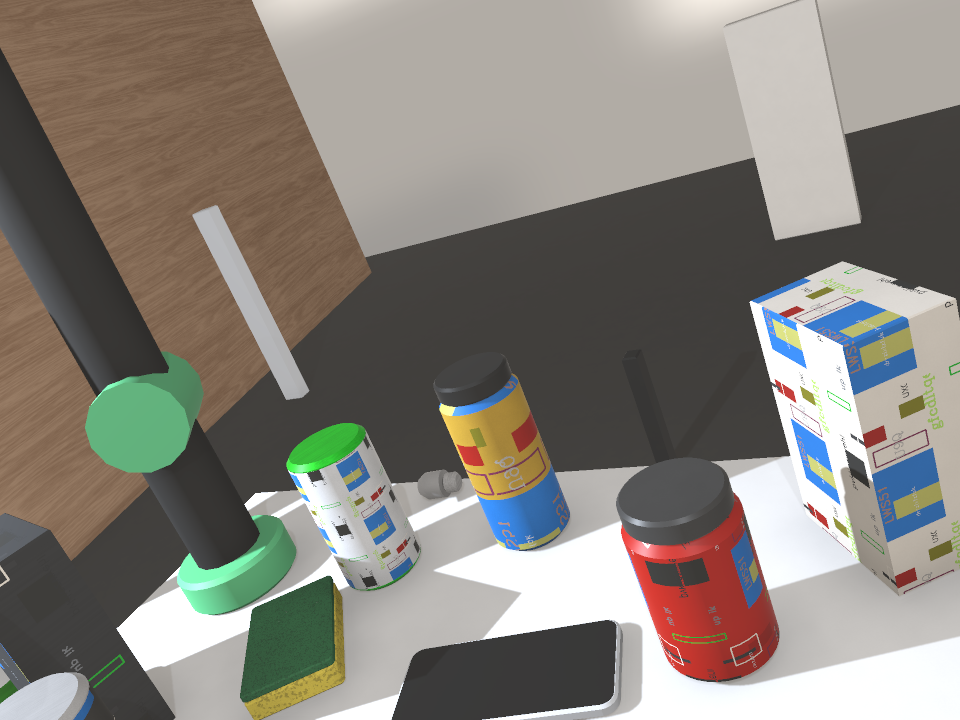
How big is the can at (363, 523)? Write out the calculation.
Actual size ≈ 13.3 cm
Edge pixels: (318, 432), (393, 583)
Apparent size = √((393 - 318)² + (583 - 432)²) = 169 px
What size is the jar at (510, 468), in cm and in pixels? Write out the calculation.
Actual size ≈ 15.1 cm
Edge pixels: (463, 359), (543, 545)
Apparent size = √((543 - 463)² + (545 - 359)²) = 202 px
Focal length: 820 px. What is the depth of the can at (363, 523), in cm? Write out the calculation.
Distance = focal length × actual size / apparent size = 820 × 13.3 / 169 = 64.5 cm
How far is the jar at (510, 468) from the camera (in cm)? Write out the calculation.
Distance = focal length × actual size / apparent size = 820 × 15.1 / 202 = 61.3 cm
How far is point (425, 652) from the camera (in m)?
0.552
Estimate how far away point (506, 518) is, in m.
0.611
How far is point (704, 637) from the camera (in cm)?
43.4
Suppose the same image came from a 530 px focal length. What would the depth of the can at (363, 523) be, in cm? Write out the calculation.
Distance = focal length × actual size / apparent size = 530 × 13.3 / 169 = 41.7 cm
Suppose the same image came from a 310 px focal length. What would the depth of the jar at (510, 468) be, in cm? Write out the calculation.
Distance = focal length × actual size / apparent size = 310 × 15.1 / 202 = 23.2 cm
